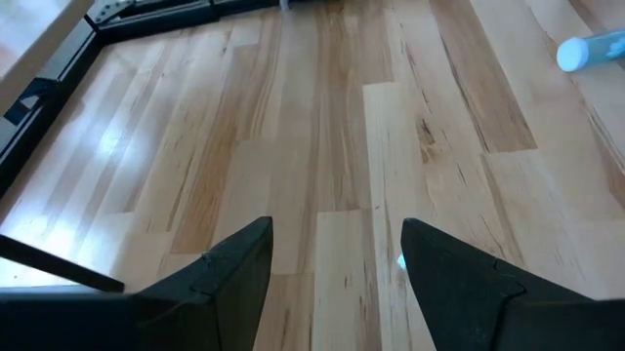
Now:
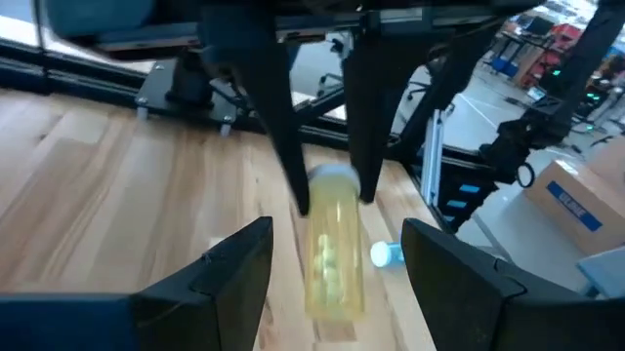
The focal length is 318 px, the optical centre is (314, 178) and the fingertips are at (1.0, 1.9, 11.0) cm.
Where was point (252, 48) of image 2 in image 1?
out of view
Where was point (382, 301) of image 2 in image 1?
[577, 107]
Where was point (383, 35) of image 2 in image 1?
out of view
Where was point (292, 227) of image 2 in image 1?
[446, 56]
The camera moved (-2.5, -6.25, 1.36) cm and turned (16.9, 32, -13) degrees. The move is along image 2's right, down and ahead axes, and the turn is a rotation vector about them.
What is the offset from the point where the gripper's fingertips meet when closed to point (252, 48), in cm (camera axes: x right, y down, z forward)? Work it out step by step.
Match in image 1: out of view, so can't triangulate
Depth ≈ 11.3 cm
Right of the camera = (x - centre x) × depth / focal length = (252 - 314) × 11.3 / 318 = -2.2 cm
Down from the camera = (y - centre y) × depth / focal length = (48 - 178) × 11.3 / 318 = -4.6 cm
From the fingertips = (right, down, depth) - fingertips = (-2.2, -4.6, 11.3) - (1.0, 1.9, 11.0) = (-3.2, -6.5, 0.3) cm
Between the fingers? no
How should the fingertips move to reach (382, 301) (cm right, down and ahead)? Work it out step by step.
Match in image 1: (577, 107)
Lens distortion: small
With the camera's turn undone = (577, 107) rotated by (-16.9, -32, 13) degrees = (354, 238)
Parallax in y = 238 - 301 = -63 px
Pixels from centre = 238 - 178 = 60 px
Depth = (focal length × move down - pixels from centre × move ahead) / parallax = (318 × (-6.25) - 60 × 1.36) / (-63) = (-1987.5 - 81.6) / (-63) = -2069.1 / (-63) = 32.8 cm
Right of the camera ≈ 7.1 cm
Down from the camera ≈ 12.9 cm
From the fingertips = (right, down, depth) - fingertips = (7.1, 12.9, 32.8) - (1.0, 1.9, 11.0) = (6.1, 11.0, 21.8) cm
Between the fingers? no
